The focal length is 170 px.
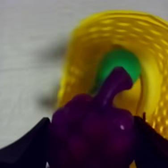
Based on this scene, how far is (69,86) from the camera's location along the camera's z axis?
215 mm

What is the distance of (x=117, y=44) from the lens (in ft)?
0.899

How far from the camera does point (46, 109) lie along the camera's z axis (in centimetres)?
29.7

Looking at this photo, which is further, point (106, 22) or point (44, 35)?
point (44, 35)

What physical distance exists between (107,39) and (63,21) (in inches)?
3.74

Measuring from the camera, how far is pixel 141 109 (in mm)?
271

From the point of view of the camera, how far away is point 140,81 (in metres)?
0.286

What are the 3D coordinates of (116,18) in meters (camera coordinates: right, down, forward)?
(0.040, -0.084, 0.208)

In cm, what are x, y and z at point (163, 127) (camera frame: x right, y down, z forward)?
(12.7, 7.1, 25.4)

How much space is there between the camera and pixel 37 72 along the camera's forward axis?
0.300 m

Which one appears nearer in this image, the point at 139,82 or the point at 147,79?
the point at 147,79

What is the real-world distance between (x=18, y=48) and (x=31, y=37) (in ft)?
0.108

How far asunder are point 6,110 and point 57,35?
0.548 feet

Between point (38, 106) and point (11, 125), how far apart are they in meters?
0.069

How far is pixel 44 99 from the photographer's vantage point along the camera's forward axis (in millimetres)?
297

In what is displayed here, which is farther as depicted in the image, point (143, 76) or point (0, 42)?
point (0, 42)

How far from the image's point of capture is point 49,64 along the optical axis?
300 millimetres
